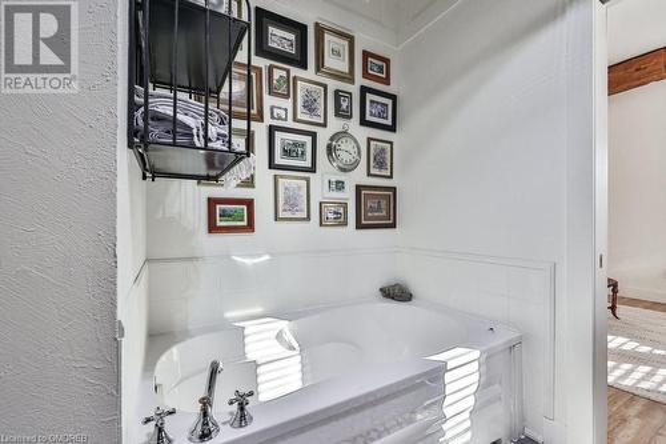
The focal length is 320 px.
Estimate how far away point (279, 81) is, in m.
1.97
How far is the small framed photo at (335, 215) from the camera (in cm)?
219.1
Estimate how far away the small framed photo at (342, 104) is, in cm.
220.9
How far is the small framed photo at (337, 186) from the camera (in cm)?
219.4
